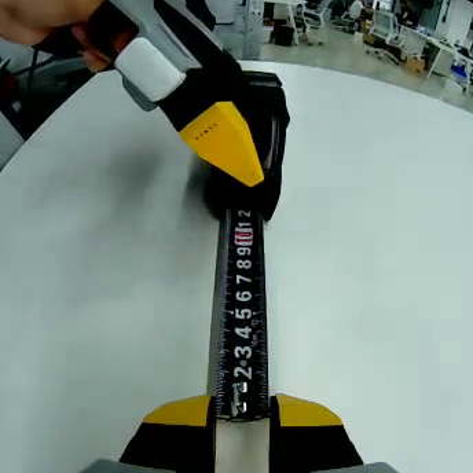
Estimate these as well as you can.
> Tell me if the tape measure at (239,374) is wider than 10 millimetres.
Yes.
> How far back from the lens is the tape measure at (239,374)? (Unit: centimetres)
11.7
